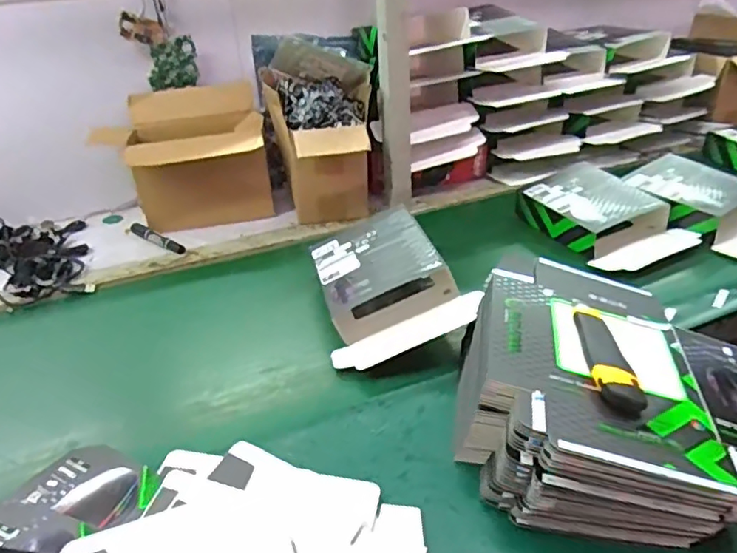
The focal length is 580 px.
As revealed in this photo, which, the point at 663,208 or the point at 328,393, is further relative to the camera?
the point at 663,208

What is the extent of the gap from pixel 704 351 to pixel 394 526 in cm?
39.9

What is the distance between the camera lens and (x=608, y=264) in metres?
0.868

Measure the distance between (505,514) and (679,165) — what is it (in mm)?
790

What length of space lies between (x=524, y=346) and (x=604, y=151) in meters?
0.801

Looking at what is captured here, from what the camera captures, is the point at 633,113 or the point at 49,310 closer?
the point at 49,310

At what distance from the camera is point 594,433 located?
49.8cm

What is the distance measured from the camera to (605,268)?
865 mm

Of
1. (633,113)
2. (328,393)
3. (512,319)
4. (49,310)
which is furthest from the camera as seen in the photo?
(633,113)

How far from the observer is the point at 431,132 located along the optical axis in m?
1.082

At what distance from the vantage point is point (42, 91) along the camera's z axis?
146.2cm

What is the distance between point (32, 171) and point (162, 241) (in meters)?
0.656

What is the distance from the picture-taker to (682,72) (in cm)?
129.0

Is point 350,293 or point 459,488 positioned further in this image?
point 350,293

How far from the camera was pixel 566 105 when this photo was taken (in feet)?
3.971

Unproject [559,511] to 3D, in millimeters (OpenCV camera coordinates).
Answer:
(164, 201, 499)

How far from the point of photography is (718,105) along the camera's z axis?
51.28 inches

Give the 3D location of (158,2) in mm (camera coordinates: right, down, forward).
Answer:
(-364, -475, 1012)

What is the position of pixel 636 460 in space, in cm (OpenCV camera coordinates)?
(21.8, 15.0, 47.6)

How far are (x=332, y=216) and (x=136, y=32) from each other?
0.465m

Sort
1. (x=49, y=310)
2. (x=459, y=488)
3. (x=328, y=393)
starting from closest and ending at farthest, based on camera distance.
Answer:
(x=459, y=488), (x=328, y=393), (x=49, y=310)

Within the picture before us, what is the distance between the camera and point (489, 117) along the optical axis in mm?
1137

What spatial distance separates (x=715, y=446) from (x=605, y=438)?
0.103 m
